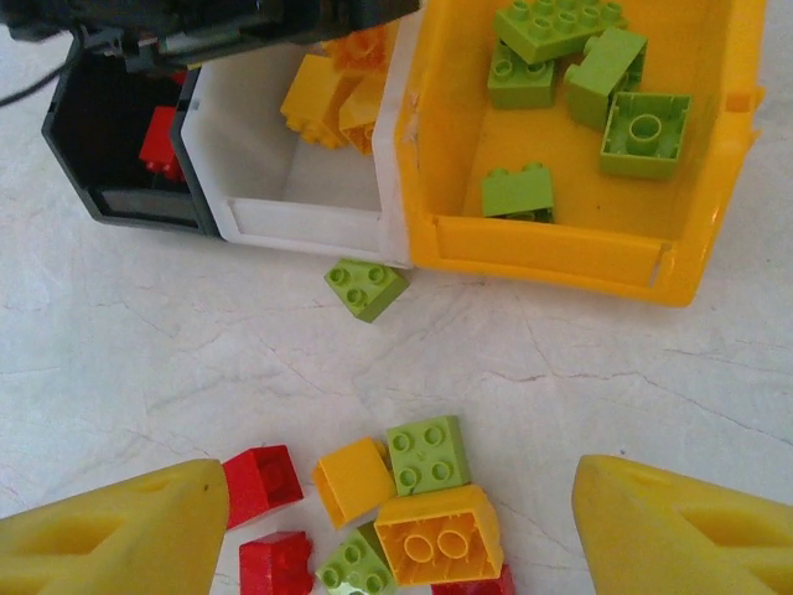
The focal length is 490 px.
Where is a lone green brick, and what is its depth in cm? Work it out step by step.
Pixel: (366, 289)
Edges: (344, 259), (388, 306)
Size in pixels = √((388 - 344)² + (306 - 259)²) = 64 px
Real size ≈ 3.5 cm
Depth = focal length × real size / size in pixels = 490 × 3.5 / 64 = 26.8 cm
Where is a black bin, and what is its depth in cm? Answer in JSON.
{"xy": [74, 149], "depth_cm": 30.8}
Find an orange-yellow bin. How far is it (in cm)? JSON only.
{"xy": [545, 248], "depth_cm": 20.2}
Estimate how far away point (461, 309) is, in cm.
25.4
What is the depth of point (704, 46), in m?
0.215
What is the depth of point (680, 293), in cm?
18.7
